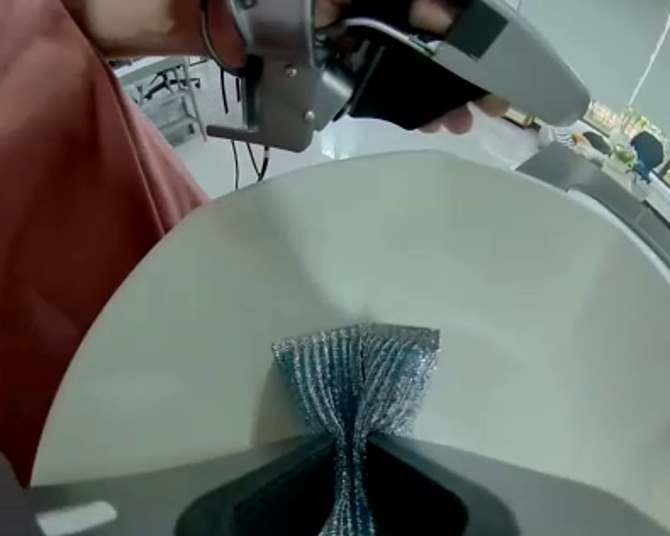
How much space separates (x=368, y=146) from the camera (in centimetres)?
231.0

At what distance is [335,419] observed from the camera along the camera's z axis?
0.316ft

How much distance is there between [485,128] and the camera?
8.468 ft

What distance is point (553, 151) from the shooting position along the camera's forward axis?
41.5 centimetres

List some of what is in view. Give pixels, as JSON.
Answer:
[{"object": "scrubber", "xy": [357, 374]}]

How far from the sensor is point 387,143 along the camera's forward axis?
7.681 feet

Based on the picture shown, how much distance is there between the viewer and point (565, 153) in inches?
16.61
